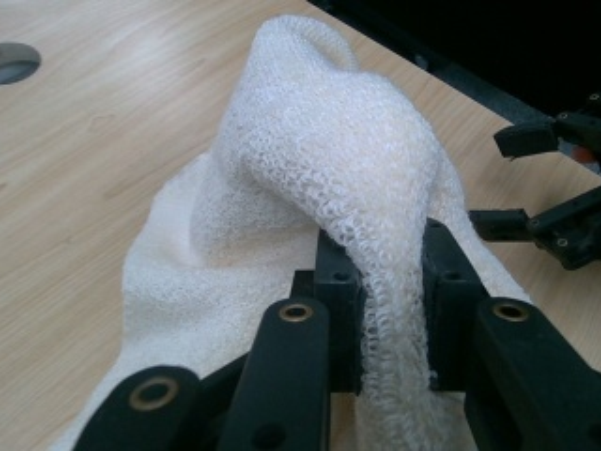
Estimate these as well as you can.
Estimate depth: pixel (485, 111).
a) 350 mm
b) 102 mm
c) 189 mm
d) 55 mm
a
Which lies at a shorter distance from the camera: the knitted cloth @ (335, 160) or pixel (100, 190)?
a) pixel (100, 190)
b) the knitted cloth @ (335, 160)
b
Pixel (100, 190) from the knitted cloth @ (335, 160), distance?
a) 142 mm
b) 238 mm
b
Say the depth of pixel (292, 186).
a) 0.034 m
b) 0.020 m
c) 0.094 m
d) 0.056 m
c
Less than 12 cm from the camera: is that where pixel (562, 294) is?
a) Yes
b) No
b
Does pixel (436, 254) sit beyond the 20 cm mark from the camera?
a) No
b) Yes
a
